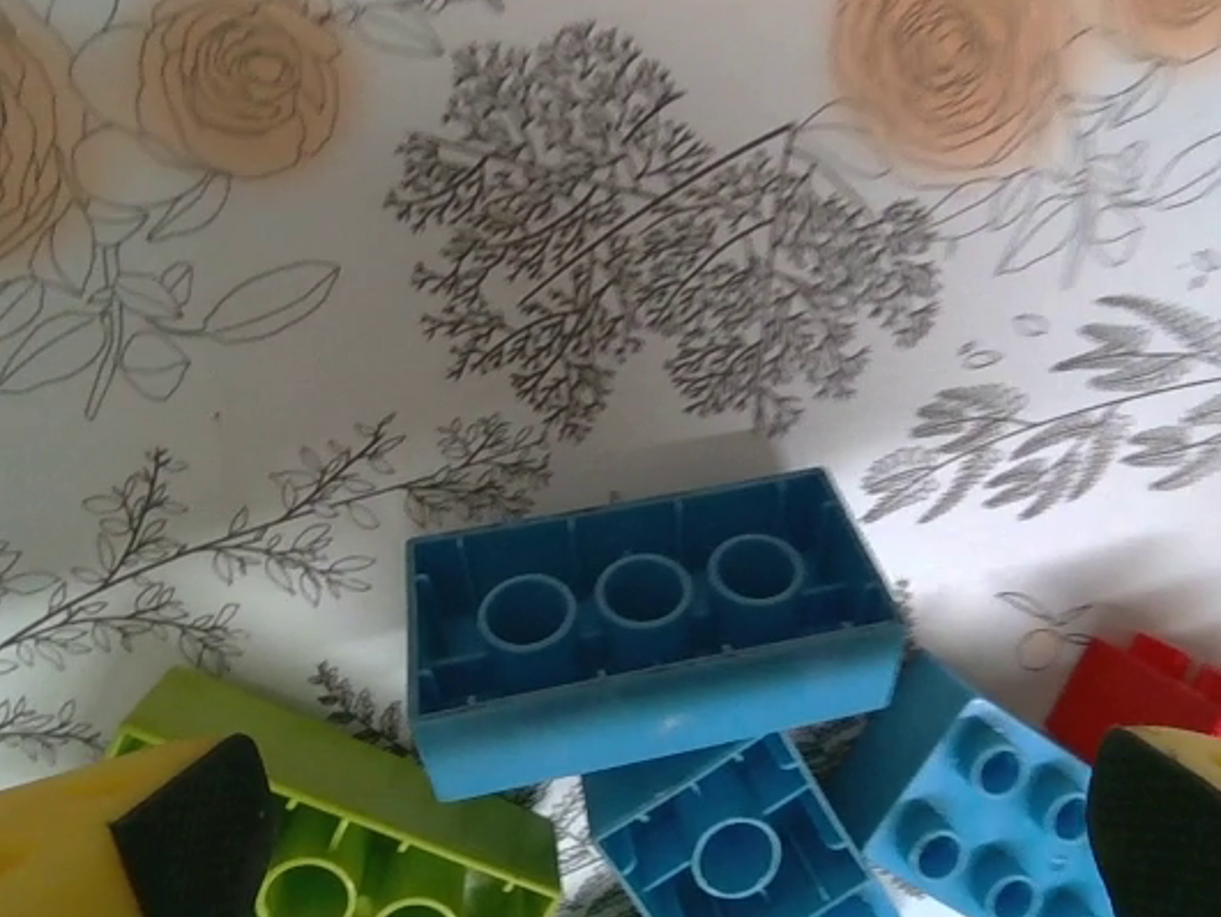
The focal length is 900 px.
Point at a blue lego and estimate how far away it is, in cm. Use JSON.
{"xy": [618, 634], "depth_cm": 11.9}
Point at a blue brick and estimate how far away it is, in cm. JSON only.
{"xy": [726, 846], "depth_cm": 13.7}
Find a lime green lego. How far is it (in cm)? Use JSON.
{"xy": [399, 895], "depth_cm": 12.6}
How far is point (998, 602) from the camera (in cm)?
15.8
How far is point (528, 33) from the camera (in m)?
0.129
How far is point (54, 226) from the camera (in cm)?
12.3
